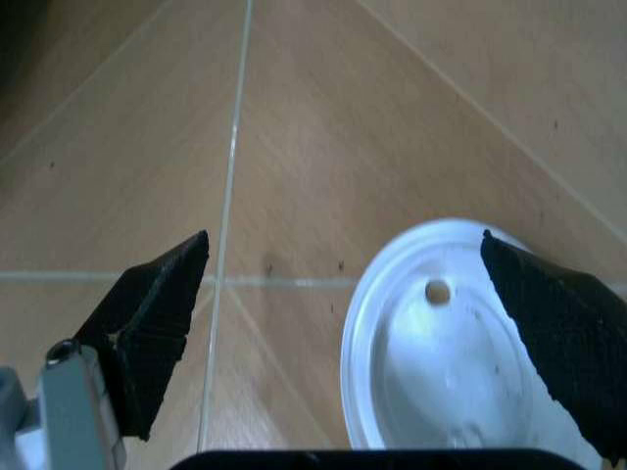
1. Taking depth into account, what's the distance between the lid at <460, 344> and the point at <490, 406> in centimetres? Leave out the unit.
2
2. Which is nearest the camera out of the point at <606, 233> and the point at <273, 73>?
point at <606, 233>
3. Need depth of the point at <432, 391> from the camera. Use centimetres. Leave out the unit.
13
4. The lid at <460, 344> or the point at <271, 207>: which one is farther away from the camera?
point at <271, 207>
5. What distance is the point at <553, 188> from the camera at in centimetres? Leave out the unit.
14
6. Judging by depth only, is the point at <490, 406> nearer to the viewer than the point at <318, 133>?
Yes.
